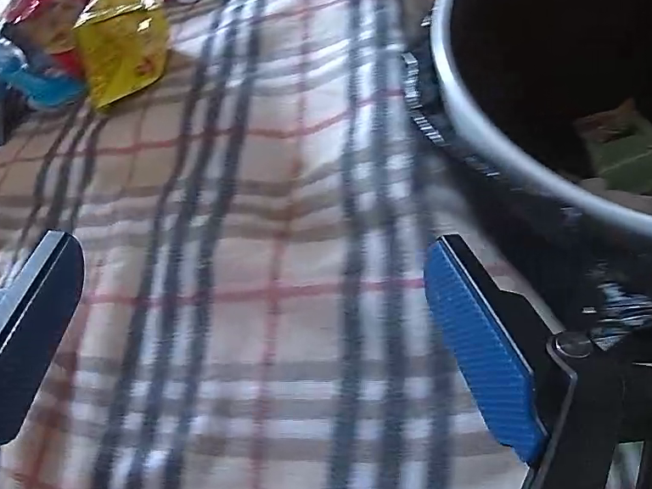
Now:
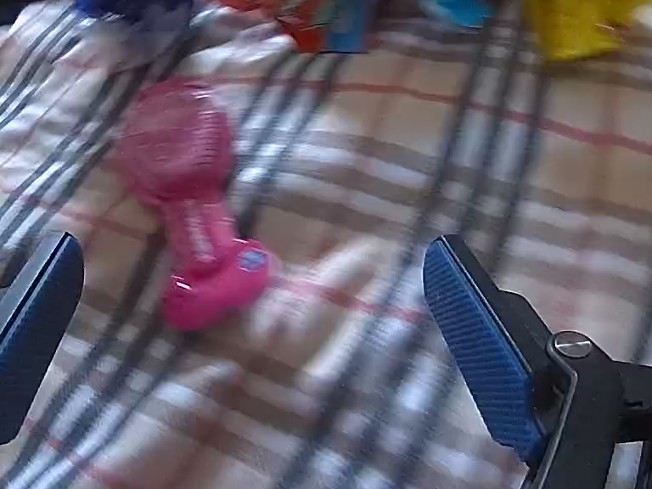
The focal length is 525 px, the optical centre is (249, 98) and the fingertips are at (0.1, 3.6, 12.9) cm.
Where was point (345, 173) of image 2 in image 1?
out of view
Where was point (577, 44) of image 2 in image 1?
[119, 91]
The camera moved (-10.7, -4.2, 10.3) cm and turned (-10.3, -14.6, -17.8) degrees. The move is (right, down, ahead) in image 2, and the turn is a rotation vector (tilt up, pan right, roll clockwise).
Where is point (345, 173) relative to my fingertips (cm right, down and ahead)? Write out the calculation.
In image 1: out of view, so can't triangulate
Depth by eye ≈ 16.4 cm
Right of the camera = (x − centre x) × depth / focal length = (345 − 249) × 16.4 / 525 = 3.0 cm
Down from the camera = (y − centre y) × depth / focal length = (173 − 98) × 16.4 / 525 = 2.3 cm
Offset = (right, down, depth) − fingertips = (3.0, 2.3, 16.4) − (0.1, 3.6, 12.9) = (2.9, -1.3, 3.5) cm
Would closing now pinch that exact spot? no
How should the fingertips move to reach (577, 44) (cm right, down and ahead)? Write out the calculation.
In image 1: (119, 91)
Lens distortion: too large to triangulate
Depth by eye ≈ 15.9 cm
Right of the camera ≈ 11.6 cm
Down from the camera ≈ -1.9 cm
Offset = (right, down, depth) − fingertips = (11.6, -1.9, 15.9) − (0.1, 3.6, 12.9) = (11.5, -5.5, 3.0) cm
Would closing now pinch that exact spot? no
